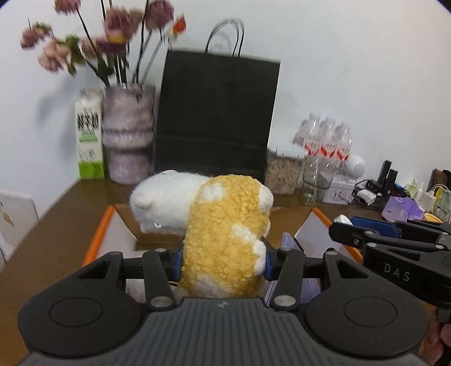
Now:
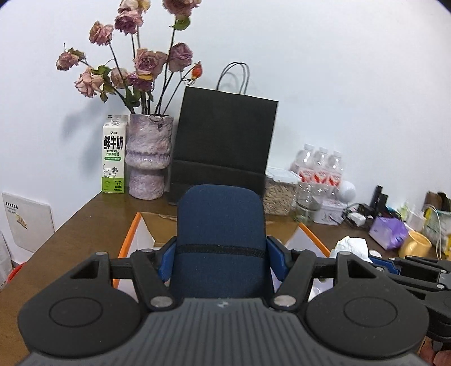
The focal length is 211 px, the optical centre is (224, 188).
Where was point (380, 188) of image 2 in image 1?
[388, 163]
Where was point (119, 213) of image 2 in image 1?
[97, 203]
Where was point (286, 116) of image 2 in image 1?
[287, 81]
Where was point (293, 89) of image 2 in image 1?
[295, 52]
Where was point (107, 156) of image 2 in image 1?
[82, 138]
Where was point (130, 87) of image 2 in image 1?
[104, 57]
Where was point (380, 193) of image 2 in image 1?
[390, 169]
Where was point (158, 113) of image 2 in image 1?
[136, 82]
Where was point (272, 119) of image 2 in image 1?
[274, 83]
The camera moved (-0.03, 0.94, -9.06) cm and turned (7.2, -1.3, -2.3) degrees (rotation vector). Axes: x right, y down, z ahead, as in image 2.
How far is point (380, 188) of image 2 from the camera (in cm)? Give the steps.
Same point in image 1: (388, 163)
Lens distortion: too large to triangulate
Depth by eye ≈ 73.4 cm
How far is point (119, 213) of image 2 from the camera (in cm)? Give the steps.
Same point in image 1: (97, 203)
Lens distortion: too large to triangulate
Depth by eye ≈ 48.5 cm
